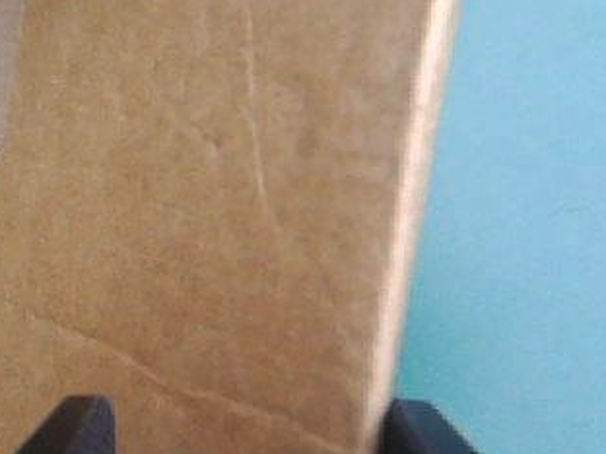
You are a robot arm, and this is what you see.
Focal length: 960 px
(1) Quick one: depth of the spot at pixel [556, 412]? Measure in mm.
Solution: The spot at pixel [556, 412] is at a depth of 226mm.
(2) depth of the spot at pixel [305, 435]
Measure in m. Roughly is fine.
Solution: From the lens, the spot at pixel [305, 435] is about 0.12m away.
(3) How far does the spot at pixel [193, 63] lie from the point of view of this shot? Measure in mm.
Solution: Relative to the camera, the spot at pixel [193, 63] sits at a depth of 136mm.
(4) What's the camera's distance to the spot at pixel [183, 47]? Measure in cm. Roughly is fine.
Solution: The camera sees the spot at pixel [183, 47] at a depth of 14cm.
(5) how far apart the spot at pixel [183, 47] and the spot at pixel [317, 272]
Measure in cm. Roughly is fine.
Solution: The distance from the spot at pixel [183, 47] to the spot at pixel [317, 272] is 4cm.
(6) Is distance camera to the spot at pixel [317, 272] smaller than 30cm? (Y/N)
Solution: Y
